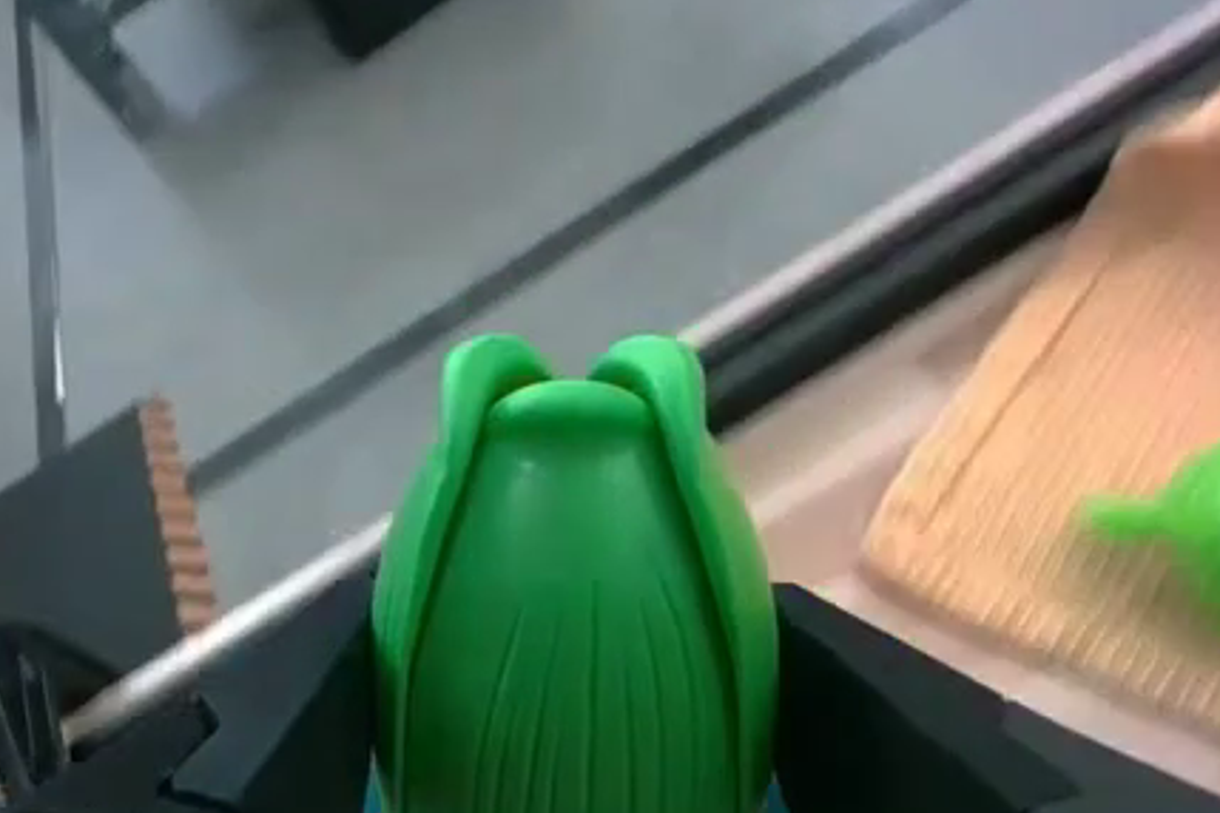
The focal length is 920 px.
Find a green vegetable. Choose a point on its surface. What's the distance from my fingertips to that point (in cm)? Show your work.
Where the fingertips would meet: at (565, 626), depth: about 11.0 cm
Green vegetable: at (564, 689), depth: about 8.3 cm
Ahead = object depth - fingertip depth = 8.3 - 11.0 = -2.7 cm
Right of the fingertips: about -0.2 cm
Down from the fingertips: about 0.1 cm
Total distance = sqrt(ahead^2 + right^2 + down^2) = sqrt((-2.7)^2 + (-0.2)^2 + 0.1^2) = 2.7 cm
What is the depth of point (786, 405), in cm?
26.5
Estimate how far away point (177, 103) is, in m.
2.771
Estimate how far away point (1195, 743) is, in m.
0.182
